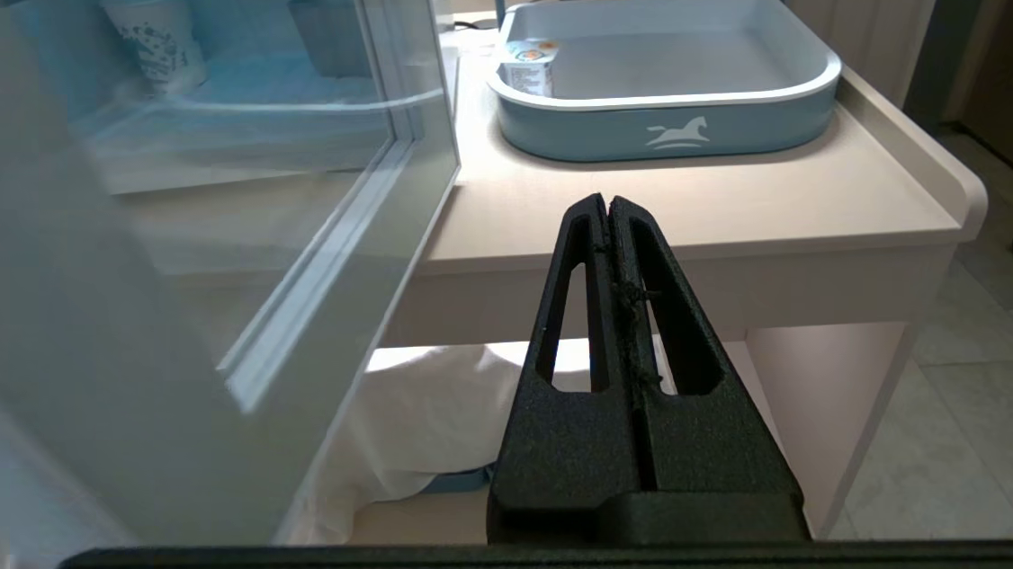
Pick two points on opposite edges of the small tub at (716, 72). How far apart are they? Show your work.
Real size ≈ 32.6 cm
Opposite edges: (490, 85), (840, 66)
Size in pixels = √((840 - 490)² + (85 - 66)²) = 351 px
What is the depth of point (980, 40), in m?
2.068
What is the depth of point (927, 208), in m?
0.453
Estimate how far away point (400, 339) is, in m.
0.496
